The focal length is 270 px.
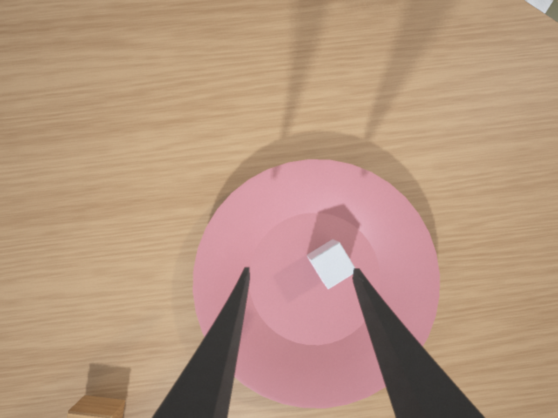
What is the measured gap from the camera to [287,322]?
20.4 centimetres

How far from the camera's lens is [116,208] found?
0.208 m

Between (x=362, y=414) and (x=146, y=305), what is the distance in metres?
0.183

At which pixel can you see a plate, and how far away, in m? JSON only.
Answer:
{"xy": [288, 296], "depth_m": 0.205}

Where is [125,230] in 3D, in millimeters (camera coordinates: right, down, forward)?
(-116, 16, 207)

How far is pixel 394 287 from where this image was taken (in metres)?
0.202

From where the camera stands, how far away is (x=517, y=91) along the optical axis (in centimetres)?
21.6

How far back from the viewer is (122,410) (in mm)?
202

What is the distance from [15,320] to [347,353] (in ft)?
0.815

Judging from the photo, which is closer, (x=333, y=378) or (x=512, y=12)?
(x=333, y=378)

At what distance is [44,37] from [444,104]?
1.028 ft

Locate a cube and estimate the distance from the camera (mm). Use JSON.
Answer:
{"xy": [331, 263], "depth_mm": 183}

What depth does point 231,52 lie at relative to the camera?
212 millimetres

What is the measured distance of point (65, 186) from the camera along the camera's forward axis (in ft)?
0.680

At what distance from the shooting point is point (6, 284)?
0.672ft

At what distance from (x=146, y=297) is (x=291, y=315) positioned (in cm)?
11.0

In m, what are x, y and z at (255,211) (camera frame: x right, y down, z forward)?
(-0.017, 0.002, 0.199)
